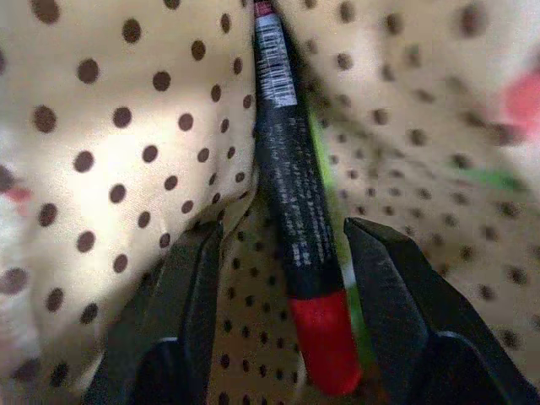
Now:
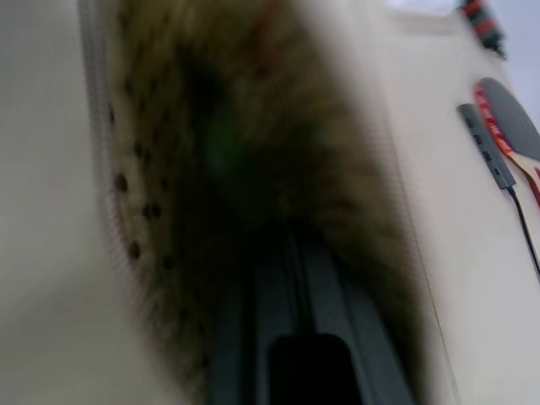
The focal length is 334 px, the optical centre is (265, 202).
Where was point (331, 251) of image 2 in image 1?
on the gripper
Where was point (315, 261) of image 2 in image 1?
on the gripper
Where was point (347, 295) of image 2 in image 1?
on the gripper
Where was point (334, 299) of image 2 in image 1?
on the gripper
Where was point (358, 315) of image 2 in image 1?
on the gripper
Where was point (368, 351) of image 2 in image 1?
on the gripper
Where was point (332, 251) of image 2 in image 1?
on the gripper
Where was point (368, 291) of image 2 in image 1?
on the gripper
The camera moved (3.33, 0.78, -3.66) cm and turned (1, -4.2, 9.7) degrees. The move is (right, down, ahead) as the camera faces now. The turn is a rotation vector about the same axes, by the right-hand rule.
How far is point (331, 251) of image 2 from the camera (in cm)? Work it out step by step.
In image 1: it moves with the camera, so can't triangulate
Depth by eye ~ 7.2 cm
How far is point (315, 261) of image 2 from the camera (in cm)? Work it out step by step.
In image 1: it moves with the camera, so can't triangulate
Depth by eye ~ 6.8 cm
